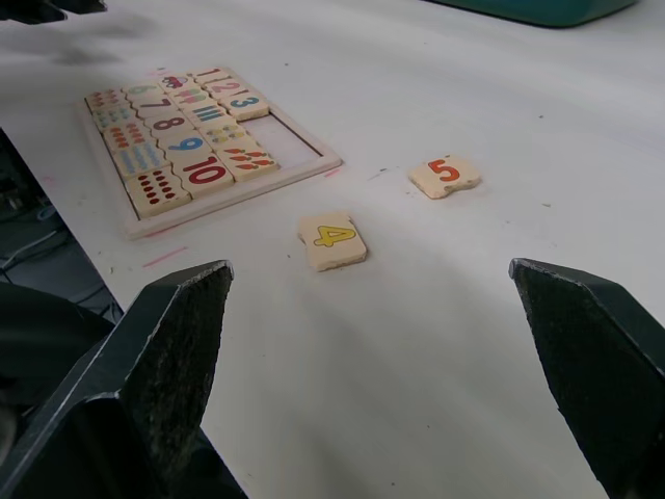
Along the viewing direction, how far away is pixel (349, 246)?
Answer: 19.2 cm
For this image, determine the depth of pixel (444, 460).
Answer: 12.7 cm
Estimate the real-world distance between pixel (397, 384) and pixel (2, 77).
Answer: 43.8 cm
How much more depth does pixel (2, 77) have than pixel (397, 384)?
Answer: 21.6 cm
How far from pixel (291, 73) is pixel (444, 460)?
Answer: 32.7 cm
